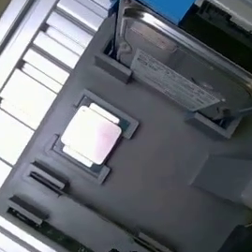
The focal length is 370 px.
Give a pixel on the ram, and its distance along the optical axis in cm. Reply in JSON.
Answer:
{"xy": [64, 237], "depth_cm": 31.2}

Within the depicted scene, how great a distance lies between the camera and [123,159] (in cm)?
32.8

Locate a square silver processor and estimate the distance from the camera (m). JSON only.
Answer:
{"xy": [93, 134], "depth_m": 0.316}

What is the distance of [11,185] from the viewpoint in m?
0.321

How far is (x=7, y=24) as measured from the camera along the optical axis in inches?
13.18

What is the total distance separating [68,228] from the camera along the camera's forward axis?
321 millimetres

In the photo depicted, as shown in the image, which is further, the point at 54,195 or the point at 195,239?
the point at 195,239

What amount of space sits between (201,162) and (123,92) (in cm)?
9.4

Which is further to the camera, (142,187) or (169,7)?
(142,187)

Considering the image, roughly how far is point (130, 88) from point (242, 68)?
0.506ft

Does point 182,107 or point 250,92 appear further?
point 182,107

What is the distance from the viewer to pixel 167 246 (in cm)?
32.5

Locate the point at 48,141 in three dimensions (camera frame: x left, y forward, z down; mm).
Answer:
(69, 325, 14)

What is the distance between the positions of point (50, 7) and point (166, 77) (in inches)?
5.69

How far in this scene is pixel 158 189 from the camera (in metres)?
0.329

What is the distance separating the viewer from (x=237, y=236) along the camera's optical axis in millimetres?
292

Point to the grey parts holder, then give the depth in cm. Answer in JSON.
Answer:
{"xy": [170, 179], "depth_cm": 33.0}

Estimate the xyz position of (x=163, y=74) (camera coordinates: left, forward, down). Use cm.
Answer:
(-2.5, 25.8, -3.4)

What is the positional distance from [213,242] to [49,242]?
0.148 metres

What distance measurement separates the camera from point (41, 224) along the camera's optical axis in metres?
0.306
